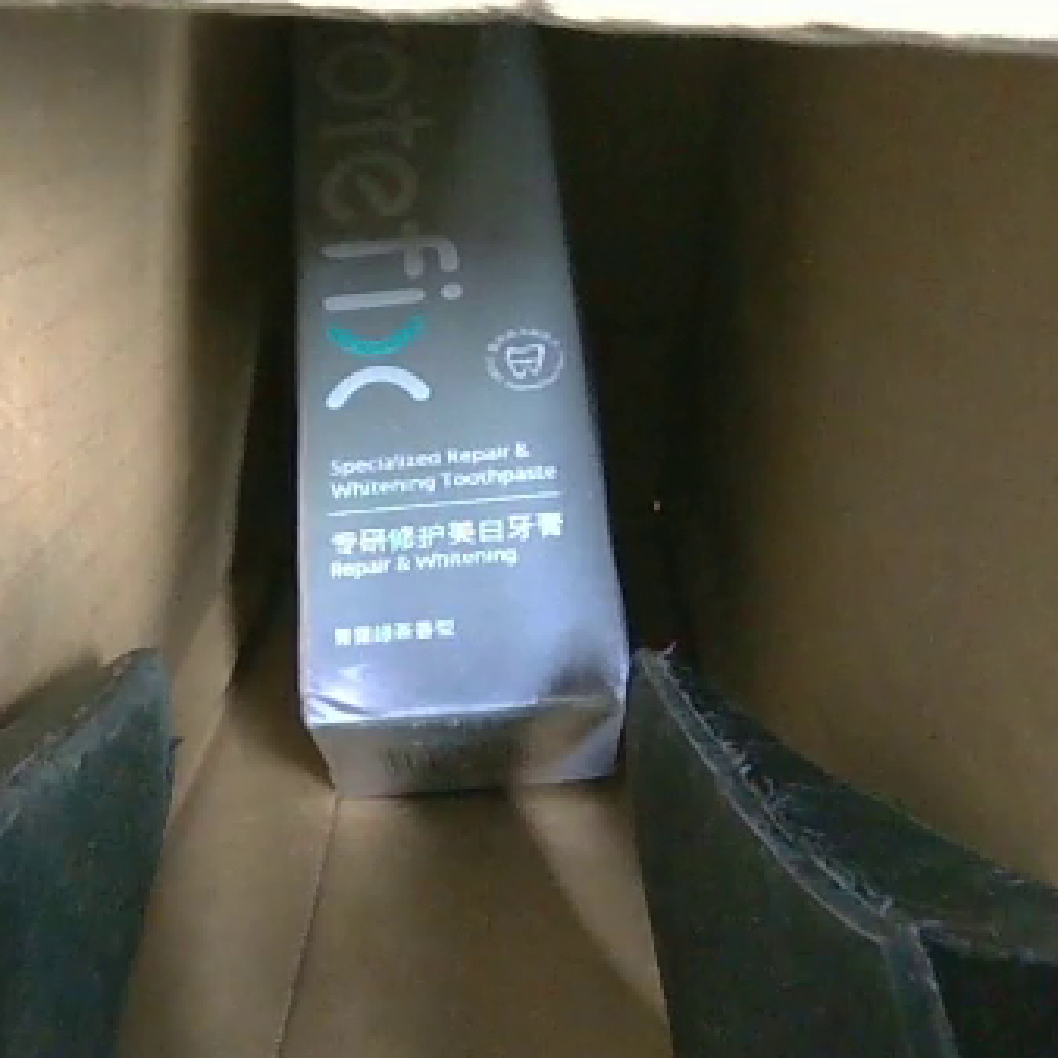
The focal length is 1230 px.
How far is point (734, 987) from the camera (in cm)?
9.5
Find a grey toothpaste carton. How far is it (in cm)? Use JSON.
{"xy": [433, 467], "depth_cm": 16.3}
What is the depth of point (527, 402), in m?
0.165
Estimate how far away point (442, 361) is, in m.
0.169
